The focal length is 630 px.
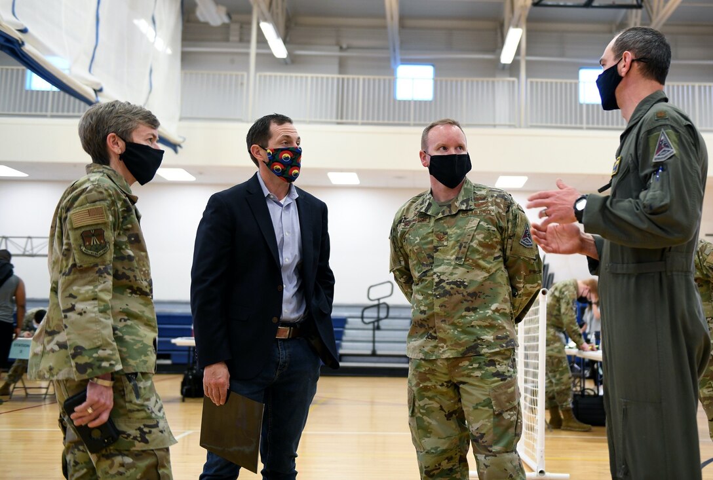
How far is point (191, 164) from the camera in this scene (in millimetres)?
12414

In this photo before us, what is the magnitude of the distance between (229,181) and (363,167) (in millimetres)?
3558

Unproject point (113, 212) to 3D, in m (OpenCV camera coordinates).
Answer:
(-0.84, -0.10, 2.16)

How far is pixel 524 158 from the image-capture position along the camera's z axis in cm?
1223

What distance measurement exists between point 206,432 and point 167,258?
41.6 feet

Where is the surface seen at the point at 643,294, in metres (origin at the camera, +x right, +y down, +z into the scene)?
(0.81, 0.15, 1.77)

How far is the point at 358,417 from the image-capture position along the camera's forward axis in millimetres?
7375

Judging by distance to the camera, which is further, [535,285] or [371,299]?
[371,299]

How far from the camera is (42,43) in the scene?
7074mm

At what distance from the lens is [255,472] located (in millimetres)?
2555

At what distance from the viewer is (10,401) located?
27.5 ft

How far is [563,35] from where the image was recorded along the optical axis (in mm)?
16469

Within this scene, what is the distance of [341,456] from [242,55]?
13.6m

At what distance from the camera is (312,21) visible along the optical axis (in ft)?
54.3

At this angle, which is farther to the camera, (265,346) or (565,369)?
(565,369)

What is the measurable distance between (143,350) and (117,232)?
16.7 inches

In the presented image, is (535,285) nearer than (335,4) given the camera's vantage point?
Yes

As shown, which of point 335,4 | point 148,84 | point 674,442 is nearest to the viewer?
point 674,442

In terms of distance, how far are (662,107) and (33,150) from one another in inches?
503

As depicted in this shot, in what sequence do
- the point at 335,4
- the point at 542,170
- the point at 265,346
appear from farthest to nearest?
the point at 335,4, the point at 542,170, the point at 265,346

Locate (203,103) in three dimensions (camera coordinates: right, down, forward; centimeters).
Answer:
(-375, -335, 1532)

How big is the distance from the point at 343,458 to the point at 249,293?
114 inches

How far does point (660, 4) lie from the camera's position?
44.3 feet
